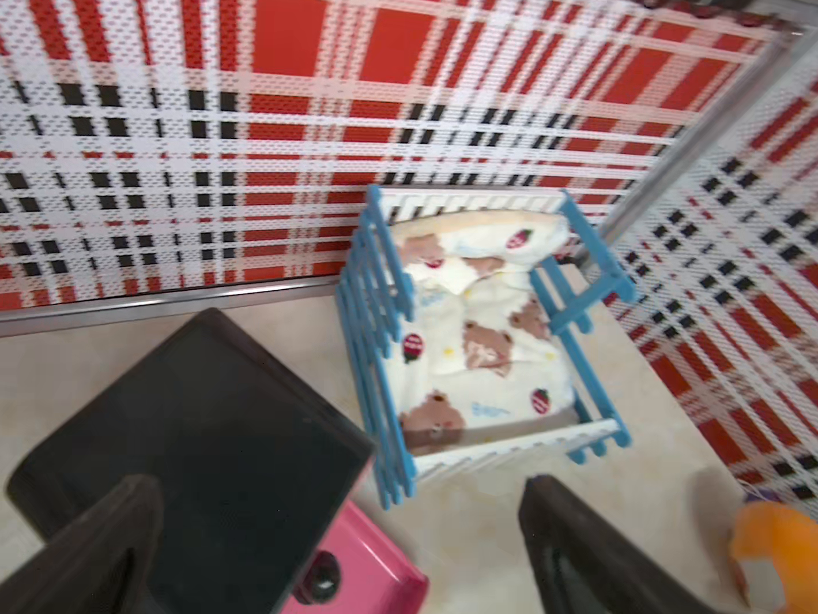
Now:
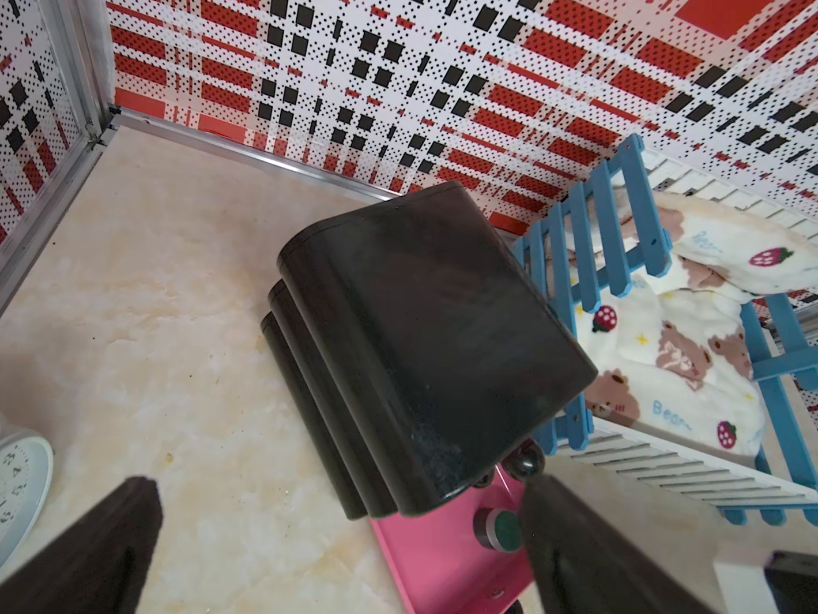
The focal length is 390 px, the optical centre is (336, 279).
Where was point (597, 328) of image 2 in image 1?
[408, 358]
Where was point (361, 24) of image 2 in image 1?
[81, 169]
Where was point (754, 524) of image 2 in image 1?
[593, 459]
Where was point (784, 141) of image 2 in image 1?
[501, 134]
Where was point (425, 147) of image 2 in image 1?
[217, 239]
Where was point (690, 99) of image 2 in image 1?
[413, 130]
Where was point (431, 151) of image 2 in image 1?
[225, 239]
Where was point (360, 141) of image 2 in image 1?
[150, 256]
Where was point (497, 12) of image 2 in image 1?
[205, 122]
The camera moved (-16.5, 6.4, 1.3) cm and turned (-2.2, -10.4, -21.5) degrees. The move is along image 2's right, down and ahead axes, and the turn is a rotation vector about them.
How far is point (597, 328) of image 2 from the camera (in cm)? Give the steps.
Same point in image 1: (408, 358)
Lens distortion: small
Corrected for the turn = (408, 358) rotated by (2.2, 10.4, 21.5) degrees = (449, 381)
Parallax in x = 449 - 597 = -148 px
Pixels from centre = 449 - 336 = 113 px
Depth = (focal length × move right - pixels from centre × move ahead) / parallax = (390 × (-16.5) - 113 × 1.3) / (-148) = (-6435 - 146.9) / (-148) = -6581.9 / (-148) = 44.5 cm
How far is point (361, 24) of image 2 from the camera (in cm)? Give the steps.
Same point in image 1: (81, 169)
Lens distortion: small, but non-square pixels can throw off triangulation
Estimated depth ≈ 44.7 cm
